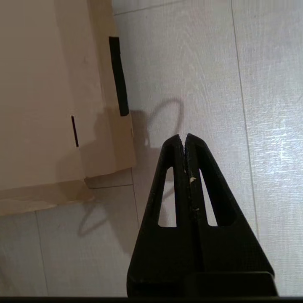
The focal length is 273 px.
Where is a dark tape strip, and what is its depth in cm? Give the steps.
Location: (118, 76)
Edges: (113, 36), (124, 116)
Size in pixels = √((124 - 113)² + (116 - 36)²) = 81 px
Physical size ≈ 11.2 cm
Distance from the camera = focal length · physical size / size in pixels = 273 · 11.2 / 81 = 37.7 cm
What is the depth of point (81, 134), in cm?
36.3
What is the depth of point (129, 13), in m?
0.465
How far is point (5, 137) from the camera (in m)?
0.375
